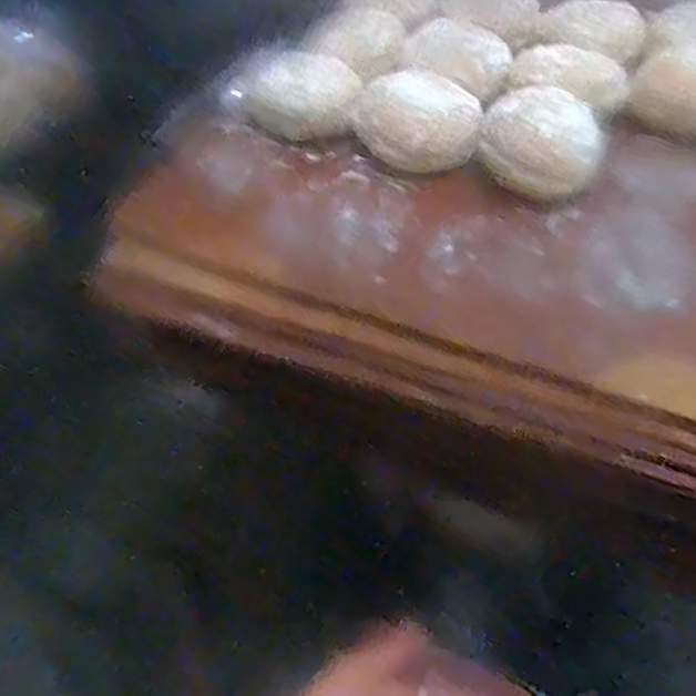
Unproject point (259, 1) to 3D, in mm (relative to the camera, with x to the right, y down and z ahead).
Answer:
(-60, -237, 446)

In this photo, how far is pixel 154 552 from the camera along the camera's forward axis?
0.363 meters

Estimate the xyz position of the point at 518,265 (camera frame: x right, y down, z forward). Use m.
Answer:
(0.106, -0.052, 0.408)

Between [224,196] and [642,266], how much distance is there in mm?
273

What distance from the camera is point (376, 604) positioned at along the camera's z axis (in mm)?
393

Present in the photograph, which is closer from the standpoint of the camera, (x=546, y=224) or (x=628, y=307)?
(x=628, y=307)

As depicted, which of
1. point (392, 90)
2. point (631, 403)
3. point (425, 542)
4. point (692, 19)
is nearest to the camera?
point (631, 403)

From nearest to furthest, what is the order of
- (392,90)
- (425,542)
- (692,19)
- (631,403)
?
(631,403), (425,542), (392,90), (692,19)

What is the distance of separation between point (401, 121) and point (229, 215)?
0.443 ft

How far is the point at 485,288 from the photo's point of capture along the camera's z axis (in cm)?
39.7

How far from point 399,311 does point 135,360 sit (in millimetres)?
153

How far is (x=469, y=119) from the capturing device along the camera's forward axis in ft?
1.482

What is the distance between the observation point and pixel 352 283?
0.395m

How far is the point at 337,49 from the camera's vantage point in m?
0.500

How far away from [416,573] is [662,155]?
1.112ft

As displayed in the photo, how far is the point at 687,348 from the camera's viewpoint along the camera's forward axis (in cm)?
36.2

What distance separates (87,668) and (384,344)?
0.239m

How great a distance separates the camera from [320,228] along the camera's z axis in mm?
421

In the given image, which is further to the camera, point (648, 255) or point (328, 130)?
point (328, 130)

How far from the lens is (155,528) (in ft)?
1.194

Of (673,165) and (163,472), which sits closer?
(163,472)

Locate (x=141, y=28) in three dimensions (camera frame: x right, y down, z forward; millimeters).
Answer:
(-116, -179, 366)

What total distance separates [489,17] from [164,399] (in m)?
0.431
